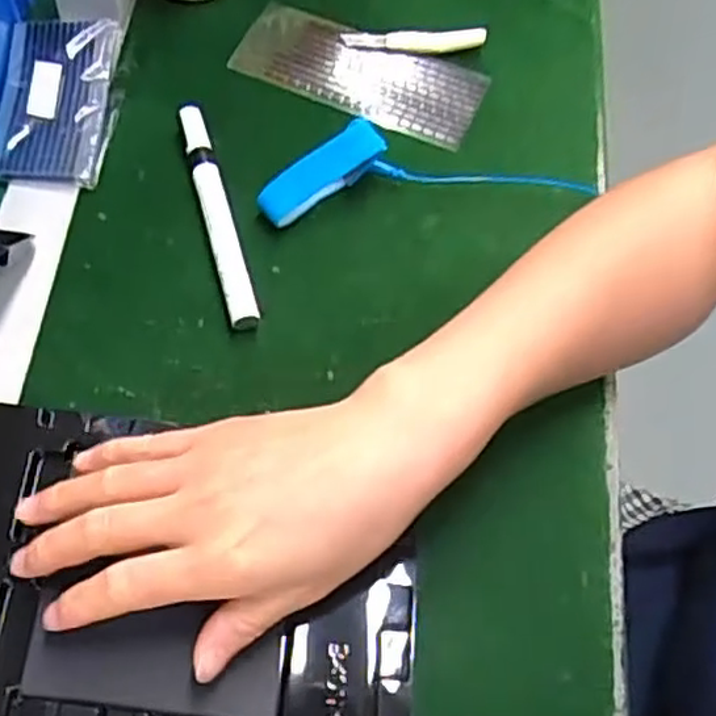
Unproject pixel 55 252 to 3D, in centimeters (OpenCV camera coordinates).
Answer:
(-16.5, -5.6, 43.2)

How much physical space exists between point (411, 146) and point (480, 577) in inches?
10.15

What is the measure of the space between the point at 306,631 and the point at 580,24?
42.6 centimetres

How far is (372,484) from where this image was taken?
32.4cm

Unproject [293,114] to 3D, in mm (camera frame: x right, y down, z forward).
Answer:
(-41, -142, 496)

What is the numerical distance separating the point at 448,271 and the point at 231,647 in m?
0.239

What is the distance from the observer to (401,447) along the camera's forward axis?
33.3cm

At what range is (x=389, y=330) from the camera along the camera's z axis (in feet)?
1.442

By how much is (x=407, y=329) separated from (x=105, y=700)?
0.234 m

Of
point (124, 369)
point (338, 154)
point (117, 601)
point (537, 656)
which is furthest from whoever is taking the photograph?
point (338, 154)

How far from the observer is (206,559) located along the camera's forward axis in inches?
12.20

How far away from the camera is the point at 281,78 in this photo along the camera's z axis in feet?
1.695

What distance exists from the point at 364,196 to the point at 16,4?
9.27 inches

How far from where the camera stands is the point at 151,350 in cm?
41.6

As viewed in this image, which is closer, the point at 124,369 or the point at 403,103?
the point at 124,369

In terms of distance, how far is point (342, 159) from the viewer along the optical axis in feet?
1.475

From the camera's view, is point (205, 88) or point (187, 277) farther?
point (205, 88)

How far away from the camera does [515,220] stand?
481 mm

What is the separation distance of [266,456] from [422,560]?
9.7 cm

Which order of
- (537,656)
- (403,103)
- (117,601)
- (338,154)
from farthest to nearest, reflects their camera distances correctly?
(403,103) > (338,154) > (537,656) > (117,601)

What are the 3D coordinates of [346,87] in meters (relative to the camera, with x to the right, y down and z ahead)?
(-0.011, -0.164, 0.519)

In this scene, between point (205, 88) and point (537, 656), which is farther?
point (205, 88)

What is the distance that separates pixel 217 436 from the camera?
0.345m
